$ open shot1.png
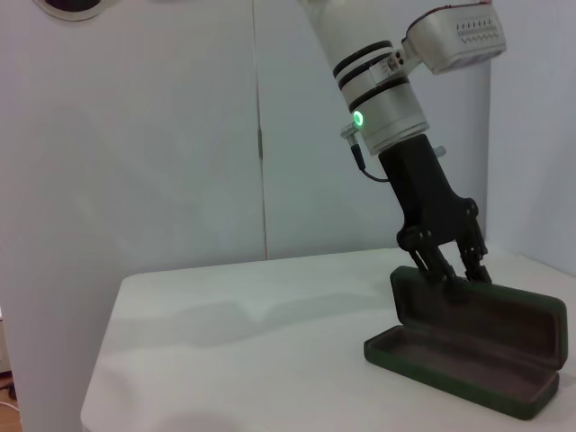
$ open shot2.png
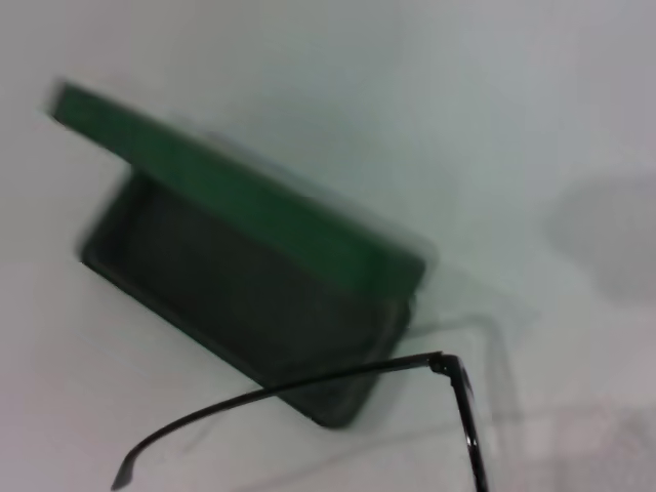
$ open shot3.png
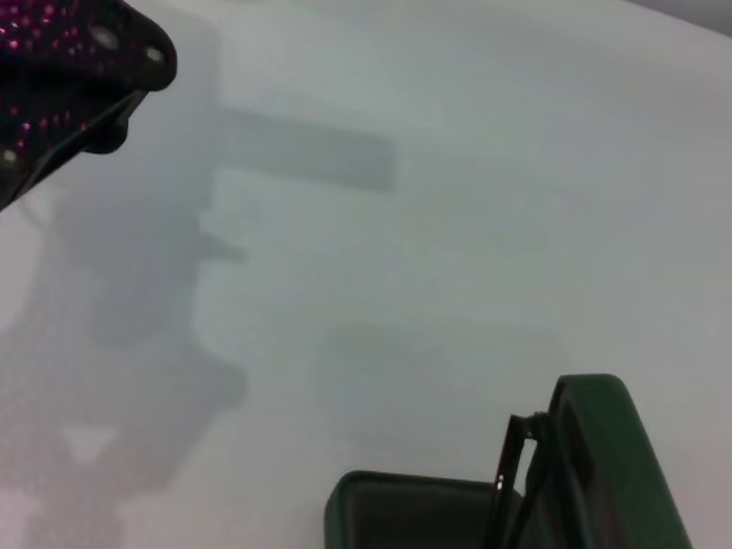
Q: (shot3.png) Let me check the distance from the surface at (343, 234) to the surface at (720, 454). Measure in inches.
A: 7.5in
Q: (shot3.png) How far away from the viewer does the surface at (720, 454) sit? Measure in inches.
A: 14.4in
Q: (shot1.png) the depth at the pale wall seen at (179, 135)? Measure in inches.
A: 30.5in
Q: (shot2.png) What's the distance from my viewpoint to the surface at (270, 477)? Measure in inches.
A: 11.4in
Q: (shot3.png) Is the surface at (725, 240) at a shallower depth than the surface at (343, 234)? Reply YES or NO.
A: NO
